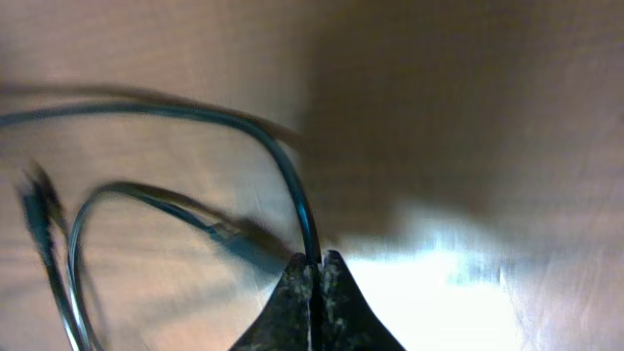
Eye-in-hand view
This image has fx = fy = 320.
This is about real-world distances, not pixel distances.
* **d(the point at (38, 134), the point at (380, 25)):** 5.8 inches.
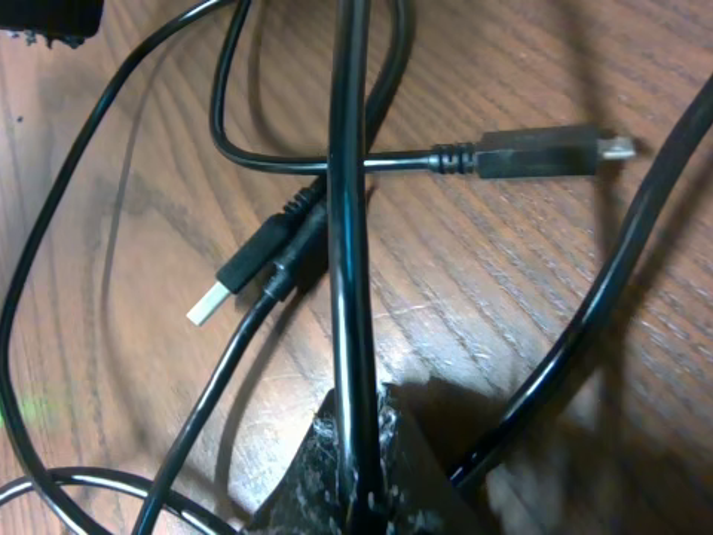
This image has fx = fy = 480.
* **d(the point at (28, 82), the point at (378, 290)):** 9.7 inches.
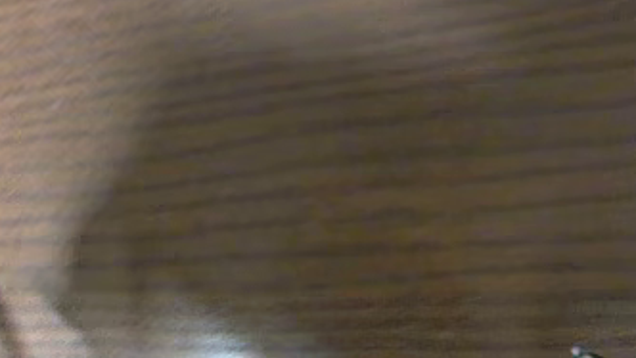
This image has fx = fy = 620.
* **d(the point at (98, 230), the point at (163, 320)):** 0.9 inches.
